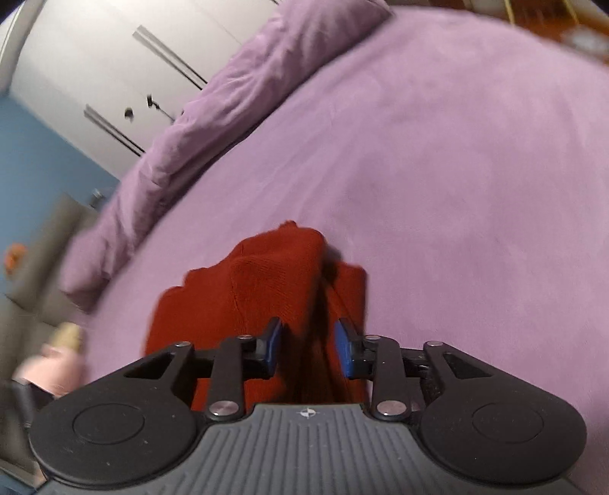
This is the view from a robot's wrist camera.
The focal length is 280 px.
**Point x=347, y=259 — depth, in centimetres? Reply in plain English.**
The distance from the camera to point x=347, y=259 is 19.6 cm.

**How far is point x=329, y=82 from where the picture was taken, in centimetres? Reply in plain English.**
The camera is separated from point x=329, y=82 by 41.6 cm.

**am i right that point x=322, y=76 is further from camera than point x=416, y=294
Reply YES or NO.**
YES

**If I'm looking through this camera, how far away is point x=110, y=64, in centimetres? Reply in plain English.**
Looking through the camera, point x=110, y=64 is about 129.6 cm away.

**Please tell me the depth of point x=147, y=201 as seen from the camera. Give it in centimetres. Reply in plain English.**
From where the picture was taken, point x=147, y=201 is about 71.9 cm away.

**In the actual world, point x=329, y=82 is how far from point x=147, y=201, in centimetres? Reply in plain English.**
In the real scene, point x=329, y=82 and point x=147, y=201 are separated by 60.2 cm, point to point.

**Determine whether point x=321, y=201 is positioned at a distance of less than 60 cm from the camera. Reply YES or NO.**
YES

